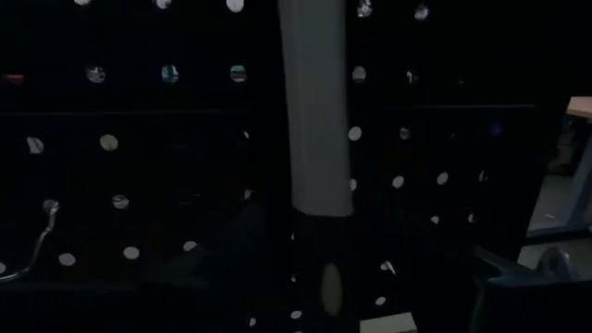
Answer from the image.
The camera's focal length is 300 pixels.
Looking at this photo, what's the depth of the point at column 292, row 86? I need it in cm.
Around 9.9 cm.
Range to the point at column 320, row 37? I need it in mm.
The camera is 93 mm from the point at column 320, row 37.
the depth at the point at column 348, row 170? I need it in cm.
It's 10.9 cm away.
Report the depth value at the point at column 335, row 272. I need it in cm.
The depth is 11.7 cm.
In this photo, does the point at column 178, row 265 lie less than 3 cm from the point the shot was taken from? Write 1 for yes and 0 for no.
0
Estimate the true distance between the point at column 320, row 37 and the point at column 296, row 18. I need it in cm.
Around 0.9 cm, point to point.
